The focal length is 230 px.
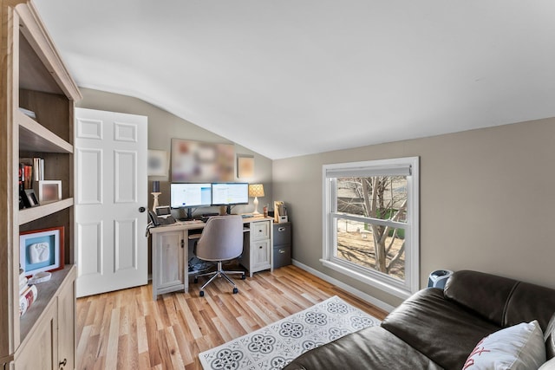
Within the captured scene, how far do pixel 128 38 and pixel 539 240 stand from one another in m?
3.07

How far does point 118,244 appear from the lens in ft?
9.12

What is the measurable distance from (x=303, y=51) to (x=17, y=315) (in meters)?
1.72

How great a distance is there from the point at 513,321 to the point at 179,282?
286cm

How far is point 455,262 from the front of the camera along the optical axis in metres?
1.88

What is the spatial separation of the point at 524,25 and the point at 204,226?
115 inches

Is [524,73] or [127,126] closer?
[524,73]

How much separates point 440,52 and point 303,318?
7.47 ft

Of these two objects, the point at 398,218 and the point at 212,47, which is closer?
the point at 212,47

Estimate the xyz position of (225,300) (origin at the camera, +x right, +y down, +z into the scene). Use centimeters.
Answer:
(-57, 126, 255)

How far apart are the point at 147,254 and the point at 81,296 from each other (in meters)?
0.74

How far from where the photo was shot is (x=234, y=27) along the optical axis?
4.56ft

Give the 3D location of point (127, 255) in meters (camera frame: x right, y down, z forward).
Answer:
(-1.82, 0.85, 2.83)

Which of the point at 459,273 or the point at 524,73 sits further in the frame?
the point at 459,273

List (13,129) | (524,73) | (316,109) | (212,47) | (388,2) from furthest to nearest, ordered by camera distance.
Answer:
(316,109) → (212,47) → (524,73) → (388,2) → (13,129)

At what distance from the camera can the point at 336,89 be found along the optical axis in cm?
176

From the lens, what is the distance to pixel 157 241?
258 cm

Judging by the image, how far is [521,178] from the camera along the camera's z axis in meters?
1.55

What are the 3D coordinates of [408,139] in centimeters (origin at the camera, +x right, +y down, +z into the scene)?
(121, -42, 215)

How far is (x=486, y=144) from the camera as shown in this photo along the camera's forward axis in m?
1.70

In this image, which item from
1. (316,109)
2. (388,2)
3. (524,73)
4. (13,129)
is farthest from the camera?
(316,109)

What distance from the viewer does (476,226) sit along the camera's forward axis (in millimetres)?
1760

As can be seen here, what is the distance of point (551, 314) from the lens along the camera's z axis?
1229 mm
